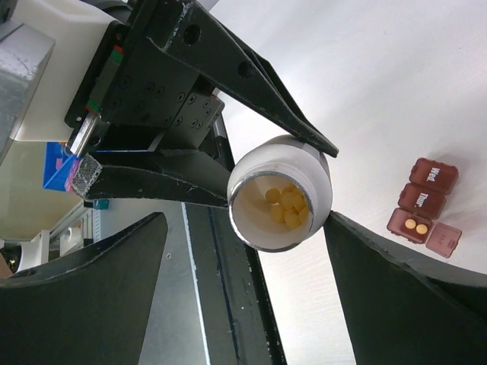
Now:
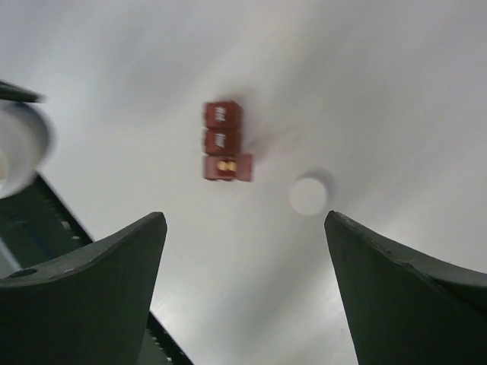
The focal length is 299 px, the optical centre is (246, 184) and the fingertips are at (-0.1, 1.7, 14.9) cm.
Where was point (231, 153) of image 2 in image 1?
[427, 216]
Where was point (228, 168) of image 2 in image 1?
[416, 229]
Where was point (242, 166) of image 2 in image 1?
[438, 236]
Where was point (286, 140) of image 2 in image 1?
out of view
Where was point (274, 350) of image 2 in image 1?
out of view
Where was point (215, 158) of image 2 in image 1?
[406, 214]
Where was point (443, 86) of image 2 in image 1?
out of view
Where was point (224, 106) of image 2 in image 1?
[439, 167]
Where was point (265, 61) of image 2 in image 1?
out of view
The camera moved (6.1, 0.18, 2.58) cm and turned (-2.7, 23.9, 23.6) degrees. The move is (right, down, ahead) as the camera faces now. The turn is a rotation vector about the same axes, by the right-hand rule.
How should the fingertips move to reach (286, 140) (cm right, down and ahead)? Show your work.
Match in image 1: out of view, so can't triangulate
Depth ≈ 32.1 cm
Right of the camera = (x − centre x) × depth / focal length = (286 − 246) × 32.1 / 299 = 4.3 cm
Down from the camera = (y − centre y) × depth / focal length = (140 − 184) × 32.1 / 299 = -4.7 cm
Offset = (right, down, depth) − fingertips = (4.3, -4.7, 32.1) − (-0.1, 1.7, 14.9) = (4.4, -6.4, 17.2) cm
Is that point where the fingertips would close? no
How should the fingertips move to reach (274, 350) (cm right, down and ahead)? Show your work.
Match in image 1: out of view, so can't triangulate
Depth ≈ 33.6 cm
Right of the camera ≈ 3.1 cm
Down from the camera ≈ 19.0 cm
Offset = (right, down, depth) − fingertips = (3.1, 19.0, 33.6) − (-0.1, 1.7, 14.9) = (3.2, 17.3, 18.7) cm
Is that point where the fingertips would close? no
